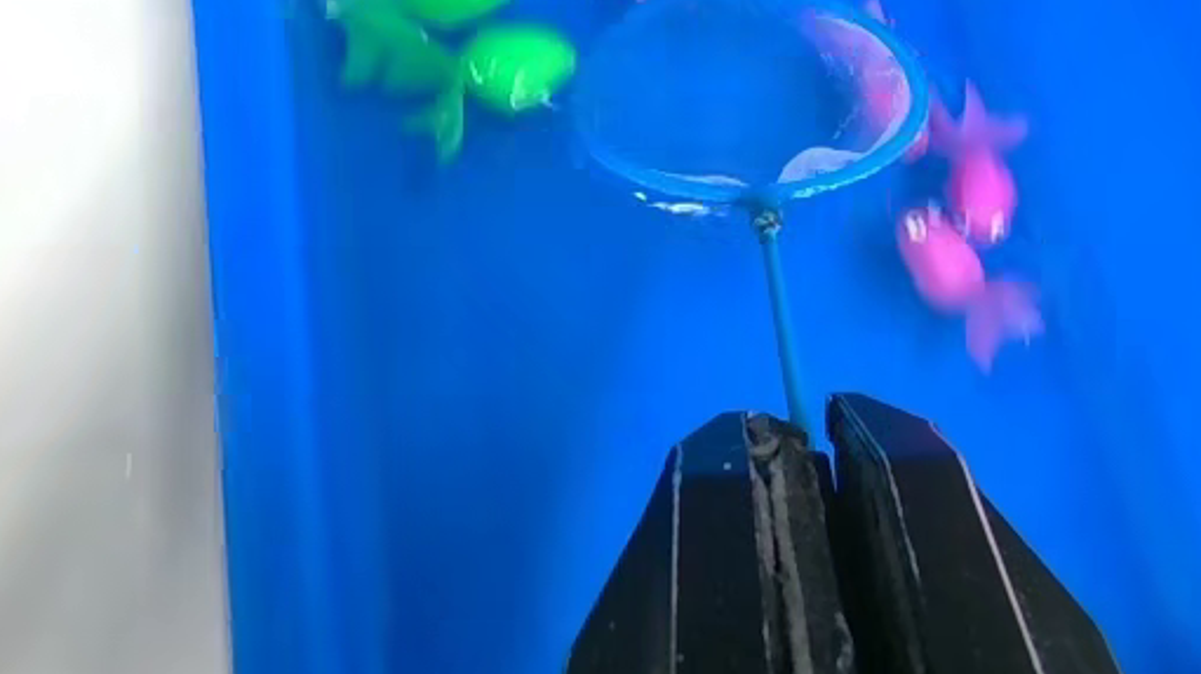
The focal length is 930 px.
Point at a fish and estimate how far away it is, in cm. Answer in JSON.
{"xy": [957, 264], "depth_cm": 20.2}
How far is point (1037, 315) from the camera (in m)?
0.212
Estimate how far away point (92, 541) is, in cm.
15.2
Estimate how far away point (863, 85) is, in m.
0.180
